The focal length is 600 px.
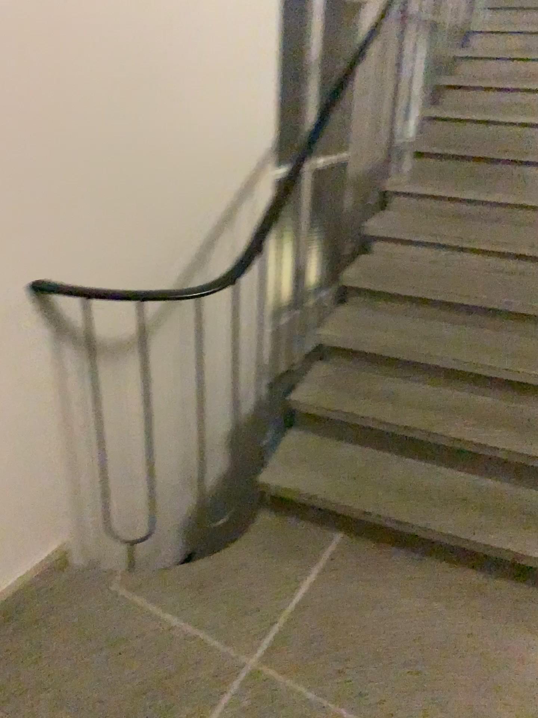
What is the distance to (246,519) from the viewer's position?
2.93 m

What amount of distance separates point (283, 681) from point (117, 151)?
58.8 inches

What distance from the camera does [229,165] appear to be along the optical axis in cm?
221

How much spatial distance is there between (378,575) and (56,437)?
1.08m

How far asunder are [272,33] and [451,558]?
200cm

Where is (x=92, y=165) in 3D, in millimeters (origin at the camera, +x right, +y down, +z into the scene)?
(-474, -501, 1610)

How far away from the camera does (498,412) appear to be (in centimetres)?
219

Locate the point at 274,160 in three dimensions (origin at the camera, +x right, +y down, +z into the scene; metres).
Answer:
(0.03, -0.81, 2.54)

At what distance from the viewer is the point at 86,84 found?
1.52 meters

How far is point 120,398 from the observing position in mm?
1953

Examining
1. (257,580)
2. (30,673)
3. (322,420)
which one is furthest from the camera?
(322,420)

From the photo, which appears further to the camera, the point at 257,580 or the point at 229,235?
the point at 229,235

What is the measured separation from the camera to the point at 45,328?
1.60 metres

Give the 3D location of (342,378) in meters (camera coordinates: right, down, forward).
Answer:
(0.30, 0.11, 2.39)

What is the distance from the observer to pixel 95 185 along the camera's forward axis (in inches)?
64.5

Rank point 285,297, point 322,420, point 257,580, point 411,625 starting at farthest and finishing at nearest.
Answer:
point 285,297 > point 322,420 > point 257,580 > point 411,625

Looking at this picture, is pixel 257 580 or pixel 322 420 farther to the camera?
pixel 322 420

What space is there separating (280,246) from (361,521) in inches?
48.7

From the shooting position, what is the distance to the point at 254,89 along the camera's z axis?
7.34ft

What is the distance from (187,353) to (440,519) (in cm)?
107

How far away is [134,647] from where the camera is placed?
5.27 feet

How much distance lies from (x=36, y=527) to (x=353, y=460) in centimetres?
109

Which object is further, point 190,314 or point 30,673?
point 190,314
